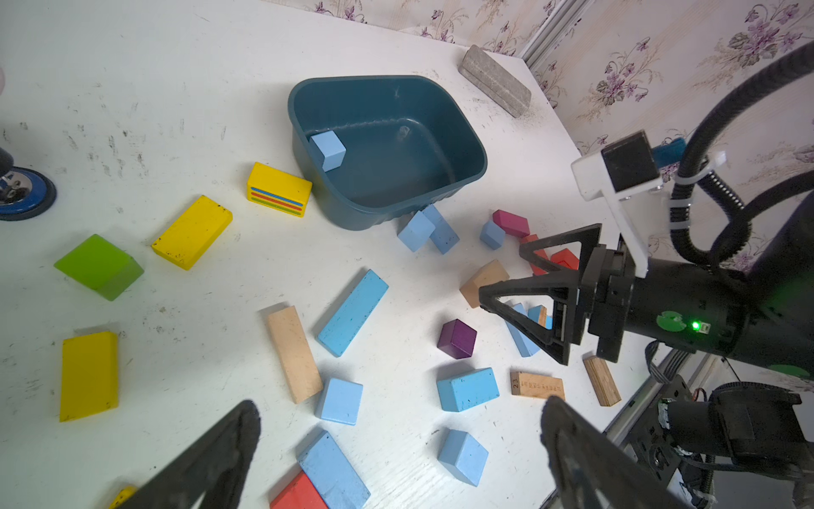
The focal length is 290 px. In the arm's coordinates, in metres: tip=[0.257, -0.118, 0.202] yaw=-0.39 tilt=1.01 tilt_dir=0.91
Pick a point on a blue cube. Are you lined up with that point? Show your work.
Blue cube: at (337, 407)
Spot straight below the gripper: (319, 411)
Offset right in the picture: about 0.014 m
Offset up in the picture: about 0.003 m
Picture right, in the arm's axes = (cos(yaw), sin(yaw)) = (cos(-0.39), sin(-0.39)) = (0.925, -0.380)
Picture up, in the arm's axes = (-sin(yaw), cos(yaw)) = (0.380, 0.925)
Move = offset right * picture right + offset up * picture up = 0.014 * (0.925, -0.380) + 0.003 * (0.380, 0.925) = (0.014, -0.003) m
New position = tip + move = (0.257, -0.118) + (0.014, -0.003) = (0.271, -0.121) m
Length of the move = sqrt(0.014^2 + (-0.003)^2) = 0.014 m
Lined up (within 0.02 m)? 0.014 < 0.02, so yes
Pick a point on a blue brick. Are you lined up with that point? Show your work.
Blue brick: at (337, 334)
Spot straight below the gripper: (319, 411)
Offset right in the picture: about 0.010 m
Offset up in the picture: about 0.060 m
Picture right, in the arm's axes = (cos(yaw), sin(yaw)) = (cos(-0.39), sin(-0.39)) = (0.925, -0.380)
Picture up, in the arm's axes = (-sin(yaw), cos(yaw)) = (0.380, 0.925)
Move = offset right * picture right + offset up * picture up = 0.010 * (0.925, -0.380) + 0.060 * (0.380, 0.925) = (0.032, 0.052) m
New position = tip + move = (0.257, -0.118) + (0.032, 0.052) = (0.289, -0.066) m
Length of the move = sqrt(0.032^2 + 0.052^2) = 0.061 m
Lined up (within 0.02 m)? 0.061 >= 0.02, so no
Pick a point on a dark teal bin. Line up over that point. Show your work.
Dark teal bin: at (416, 154)
Spot straight below the gripper: (319, 411)
Offset right in the picture: about 0.102 m
Offset up in the picture: about 0.319 m
Picture right, in the arm's axes = (cos(yaw), sin(yaw)) = (cos(-0.39), sin(-0.39)) = (0.925, -0.380)
Picture up, in the arm's axes = (-sin(yaw), cos(yaw)) = (0.380, 0.925)
Move = offset right * picture right + offset up * picture up = 0.102 * (0.925, -0.380) + 0.319 * (0.380, 0.925) = (0.216, 0.256) m
New position = tip + move = (0.257, -0.118) + (0.216, 0.256) = (0.473, 0.138) m
Length of the move = sqrt(0.216^2 + 0.256^2) = 0.335 m
Lined up before moving (within 0.02 m)? 0.335 >= 0.02, so no
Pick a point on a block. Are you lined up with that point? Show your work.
Block: at (97, 264)
Spot straight below the gripper: (319, 411)
Offset right in the picture: about -0.170 m
Offset up in the picture: about 0.087 m
Picture right, in the arm's axes = (cos(yaw), sin(yaw)) = (cos(-0.39), sin(-0.39)) = (0.925, -0.380)
Picture up, in the arm's axes = (-sin(yaw), cos(yaw)) = (0.380, 0.925)
Move = offset right * picture right + offset up * picture up = -0.170 * (0.925, -0.380) + 0.087 * (0.380, 0.925) = (-0.124, 0.145) m
New position = tip + move = (0.257, -0.118) + (-0.124, 0.145) = (0.133, 0.027) m
Length of the move = sqrt((-0.124)^2 + 0.145^2) = 0.191 m
Lined up (within 0.02 m)? 0.191 >= 0.02, so no
